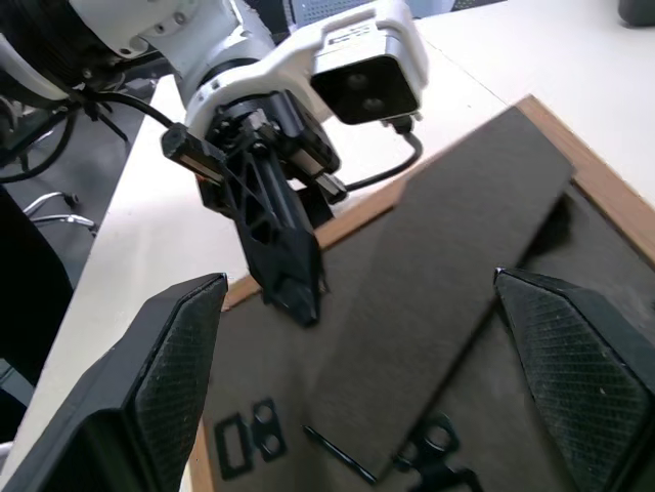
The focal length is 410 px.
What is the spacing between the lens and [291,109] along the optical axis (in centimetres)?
17.1

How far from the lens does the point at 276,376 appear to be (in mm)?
138

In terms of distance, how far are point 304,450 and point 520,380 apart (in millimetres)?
65

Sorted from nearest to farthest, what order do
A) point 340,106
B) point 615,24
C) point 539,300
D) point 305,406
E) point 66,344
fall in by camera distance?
1. point 539,300
2. point 305,406
3. point 340,106
4. point 66,344
5. point 615,24

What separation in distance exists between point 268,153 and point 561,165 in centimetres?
10.5

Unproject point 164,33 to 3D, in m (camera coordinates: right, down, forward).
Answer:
(-0.079, -0.106, 0.200)

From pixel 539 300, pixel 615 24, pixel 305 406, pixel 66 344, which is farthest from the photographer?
pixel 615 24

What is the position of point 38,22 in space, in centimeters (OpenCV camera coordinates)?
(-13.6, -10.7, 19.1)

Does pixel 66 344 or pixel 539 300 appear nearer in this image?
pixel 539 300

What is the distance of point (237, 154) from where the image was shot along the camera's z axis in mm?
163

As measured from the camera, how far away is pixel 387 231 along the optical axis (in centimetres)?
14.2

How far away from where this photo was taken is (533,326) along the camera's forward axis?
0.086 metres

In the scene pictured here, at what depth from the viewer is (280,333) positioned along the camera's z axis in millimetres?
145

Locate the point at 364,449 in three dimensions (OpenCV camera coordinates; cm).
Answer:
(1.2, 5.8, 11.4)

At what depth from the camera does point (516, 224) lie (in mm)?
124

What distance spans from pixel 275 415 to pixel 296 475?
0.019 meters

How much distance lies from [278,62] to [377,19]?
0.146 ft

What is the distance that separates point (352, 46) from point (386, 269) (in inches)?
3.64

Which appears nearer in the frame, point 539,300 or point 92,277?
point 539,300

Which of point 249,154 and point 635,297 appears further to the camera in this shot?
point 249,154

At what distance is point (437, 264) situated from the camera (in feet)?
0.421

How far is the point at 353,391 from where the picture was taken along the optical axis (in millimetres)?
122

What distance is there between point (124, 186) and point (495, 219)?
369 millimetres
